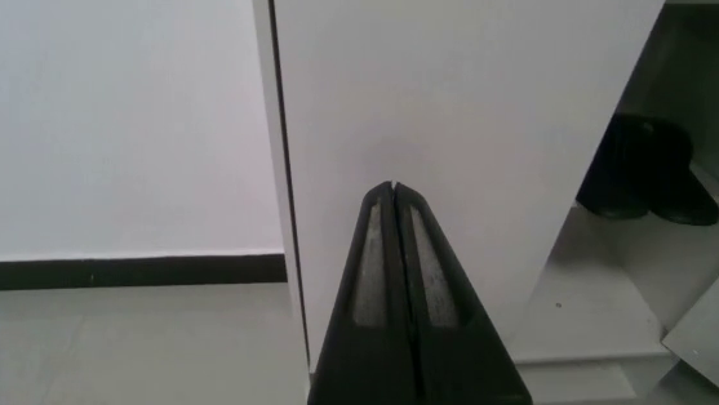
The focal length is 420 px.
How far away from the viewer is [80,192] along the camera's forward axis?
22.84 inches

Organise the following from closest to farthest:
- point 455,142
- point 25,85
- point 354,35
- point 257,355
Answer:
point 354,35 → point 455,142 → point 25,85 → point 257,355

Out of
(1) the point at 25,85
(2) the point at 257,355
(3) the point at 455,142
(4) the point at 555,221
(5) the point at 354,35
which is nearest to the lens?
(5) the point at 354,35

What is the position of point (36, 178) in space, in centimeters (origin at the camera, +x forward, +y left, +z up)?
(56.1, 43.2, 3.2)

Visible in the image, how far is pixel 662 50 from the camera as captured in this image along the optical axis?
50.9cm

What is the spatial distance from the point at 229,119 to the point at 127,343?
1.221 feet

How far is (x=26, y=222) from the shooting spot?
607mm

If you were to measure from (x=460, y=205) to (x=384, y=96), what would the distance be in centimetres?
10.7

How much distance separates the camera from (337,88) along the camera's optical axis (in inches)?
9.48

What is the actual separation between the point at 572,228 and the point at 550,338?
21.1 cm

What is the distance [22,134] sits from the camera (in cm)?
52.2

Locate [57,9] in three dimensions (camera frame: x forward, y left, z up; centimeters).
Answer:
(43.8, 31.1, 19.9)

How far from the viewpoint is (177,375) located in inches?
22.85

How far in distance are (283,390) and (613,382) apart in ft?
1.498

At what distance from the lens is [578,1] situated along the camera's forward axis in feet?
0.739

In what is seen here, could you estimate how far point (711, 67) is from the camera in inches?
17.63

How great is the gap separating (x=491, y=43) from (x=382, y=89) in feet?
0.210

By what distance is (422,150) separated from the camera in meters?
0.275

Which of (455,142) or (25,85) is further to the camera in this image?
(25,85)

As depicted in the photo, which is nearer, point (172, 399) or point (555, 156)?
point (555, 156)

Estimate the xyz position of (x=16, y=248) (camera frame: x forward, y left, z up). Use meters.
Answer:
(0.634, 0.522, -0.070)

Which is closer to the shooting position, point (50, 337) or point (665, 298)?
point (665, 298)

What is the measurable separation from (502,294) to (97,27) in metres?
0.494
